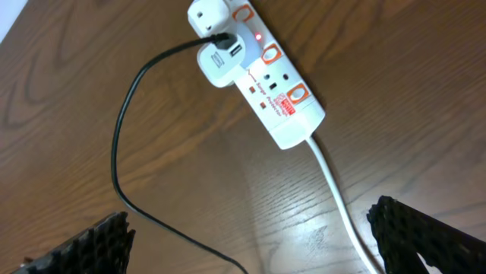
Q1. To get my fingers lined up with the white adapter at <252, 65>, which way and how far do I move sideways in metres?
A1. right 0.012 m

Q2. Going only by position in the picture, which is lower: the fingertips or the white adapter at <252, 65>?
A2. the fingertips

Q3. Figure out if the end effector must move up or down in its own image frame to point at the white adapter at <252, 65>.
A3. up

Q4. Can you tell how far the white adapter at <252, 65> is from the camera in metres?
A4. 0.285 m

